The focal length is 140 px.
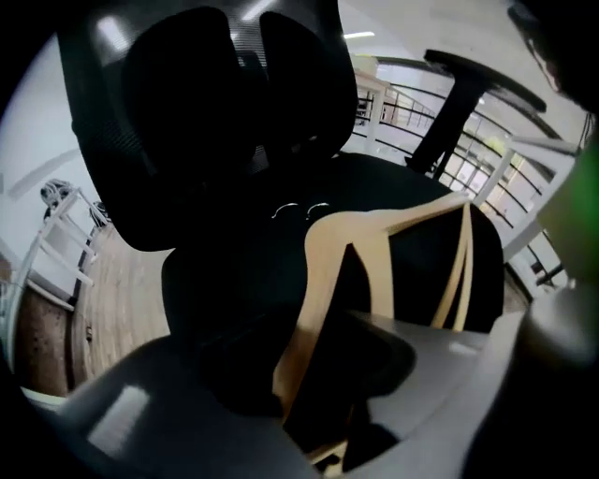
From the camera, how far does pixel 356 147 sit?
4.340ft
